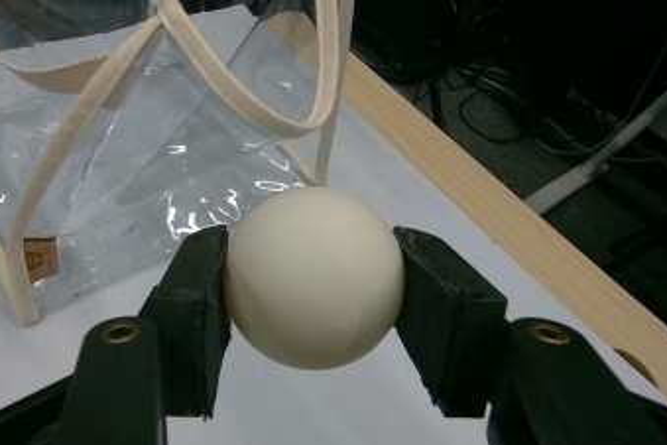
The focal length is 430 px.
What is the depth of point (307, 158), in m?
0.39
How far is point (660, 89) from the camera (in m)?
1.30
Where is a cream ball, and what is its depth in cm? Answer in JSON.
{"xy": [313, 276], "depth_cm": 7.8}
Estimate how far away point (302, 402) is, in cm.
26.9
